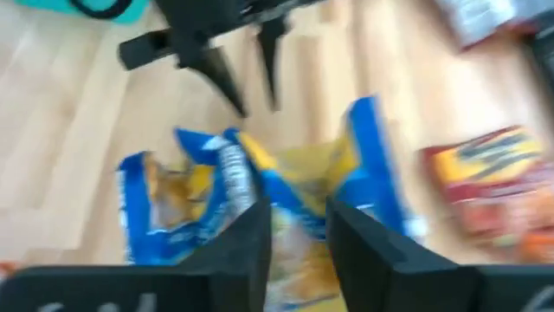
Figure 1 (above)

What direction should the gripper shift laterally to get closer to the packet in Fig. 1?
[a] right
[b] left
a
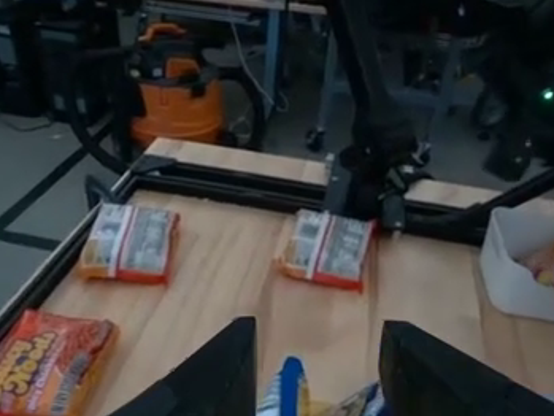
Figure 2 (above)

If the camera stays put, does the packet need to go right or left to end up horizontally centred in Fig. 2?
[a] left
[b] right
b
